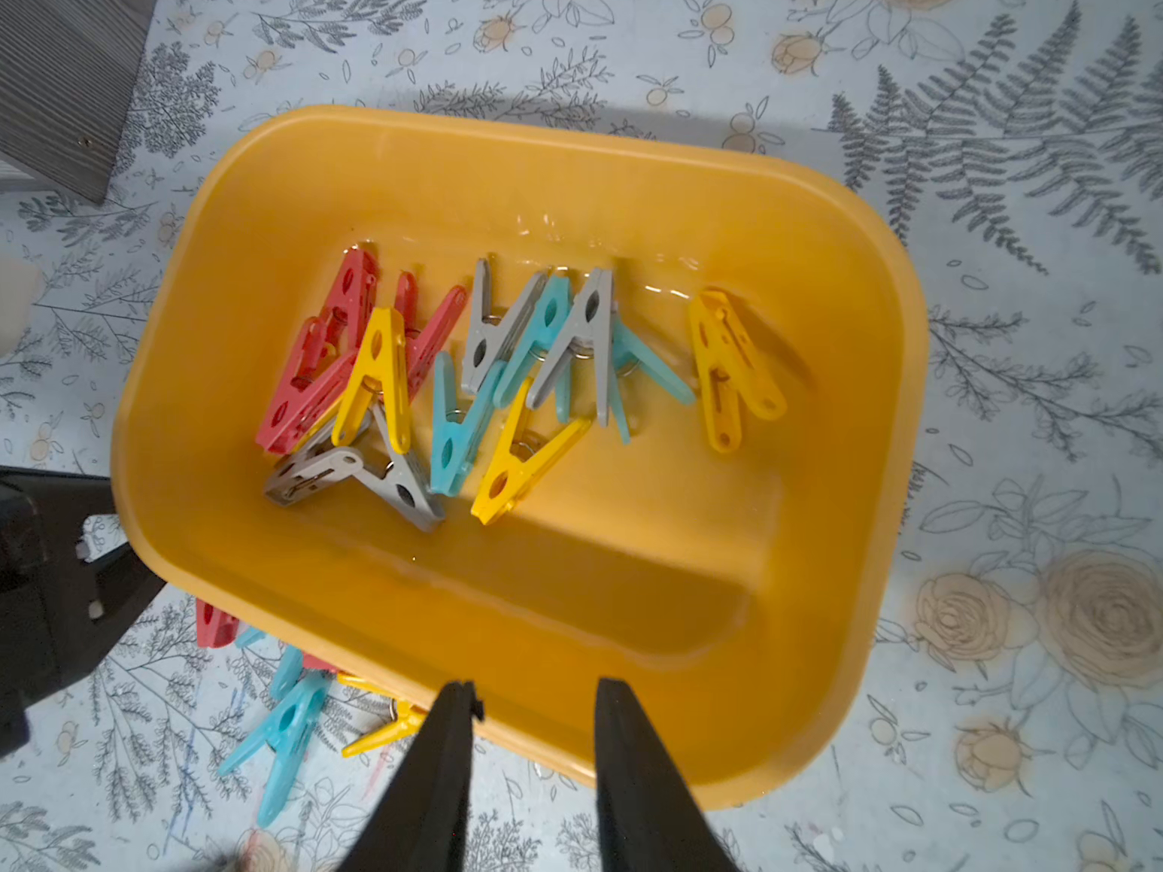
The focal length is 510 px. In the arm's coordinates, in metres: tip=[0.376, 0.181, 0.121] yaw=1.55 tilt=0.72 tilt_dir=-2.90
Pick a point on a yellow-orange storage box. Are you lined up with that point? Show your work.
Yellow-orange storage box: pixel (599, 595)
Where the gripper would land if lowered straight down: (596, 629)
Offset right in the picture ≈ 0.001 m
Offset up in the picture ≈ 0.011 m
Picture right, in the arm's axes = (cos(yaw), sin(yaw)) = (cos(1.55), sin(1.55)) = (0.021, 1.000)
Picture up, in the arm's axes = (-sin(yaw), cos(yaw)) = (-1.000, 0.021)
Move = offset right × picture right + offset up × picture up = 0.001 × (0.021, 1.000) + 0.011 × (-1.000, 0.021) = (-0.011, 0.001) m
New position = tip + move = (0.376, 0.181) + (-0.011, 0.001) = (0.365, 0.182) m
Distance to move = √((-0.011)² + 0.001²) = 0.011 m
Lined up (within 0.02 m)? 0.011 < 0.02, so yes
